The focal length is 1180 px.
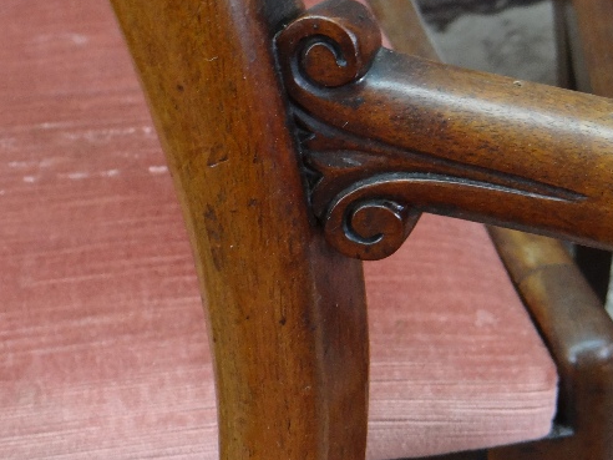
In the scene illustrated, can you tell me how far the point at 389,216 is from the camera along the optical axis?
0.39 m

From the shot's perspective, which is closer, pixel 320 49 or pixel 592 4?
pixel 320 49

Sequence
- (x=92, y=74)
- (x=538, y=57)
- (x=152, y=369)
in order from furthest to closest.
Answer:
(x=538, y=57) → (x=92, y=74) → (x=152, y=369)

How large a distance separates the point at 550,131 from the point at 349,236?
75 millimetres

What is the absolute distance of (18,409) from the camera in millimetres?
568

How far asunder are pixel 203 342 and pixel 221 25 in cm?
26

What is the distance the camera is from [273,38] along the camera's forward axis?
36 centimetres

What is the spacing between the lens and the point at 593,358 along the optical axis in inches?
23.5

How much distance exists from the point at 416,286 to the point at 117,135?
0.74ft

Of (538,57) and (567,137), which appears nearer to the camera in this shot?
(567,137)

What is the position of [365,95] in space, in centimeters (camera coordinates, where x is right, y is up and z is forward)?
(2, 4, 37)

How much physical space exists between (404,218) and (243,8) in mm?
88

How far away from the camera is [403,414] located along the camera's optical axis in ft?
1.89

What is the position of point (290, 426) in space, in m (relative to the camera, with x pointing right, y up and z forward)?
(-0.01, -0.07, 0.42)

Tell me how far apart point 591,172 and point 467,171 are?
4cm

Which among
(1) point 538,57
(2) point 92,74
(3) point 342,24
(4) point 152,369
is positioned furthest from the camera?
(1) point 538,57

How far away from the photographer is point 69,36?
2.78ft

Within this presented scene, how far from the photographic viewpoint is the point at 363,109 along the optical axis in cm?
37

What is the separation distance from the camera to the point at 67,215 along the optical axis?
2.17 feet

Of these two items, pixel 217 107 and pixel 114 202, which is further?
pixel 114 202

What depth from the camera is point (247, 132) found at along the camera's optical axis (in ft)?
1.21

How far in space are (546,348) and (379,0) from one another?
39 cm

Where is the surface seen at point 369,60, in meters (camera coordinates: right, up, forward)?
(0.02, 0.05, 0.37)
